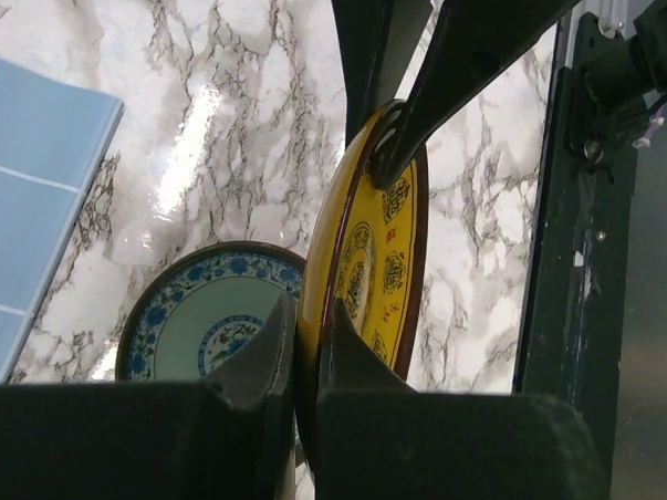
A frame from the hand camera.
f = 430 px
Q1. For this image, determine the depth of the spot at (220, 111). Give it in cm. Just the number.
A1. 33.7

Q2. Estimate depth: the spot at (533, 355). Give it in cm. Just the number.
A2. 41.6

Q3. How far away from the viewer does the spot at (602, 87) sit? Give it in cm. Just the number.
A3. 48.3

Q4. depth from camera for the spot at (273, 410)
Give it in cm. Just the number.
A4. 6.0

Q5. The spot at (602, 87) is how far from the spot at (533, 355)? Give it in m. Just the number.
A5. 0.312

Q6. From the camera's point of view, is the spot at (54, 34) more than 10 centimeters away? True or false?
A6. true

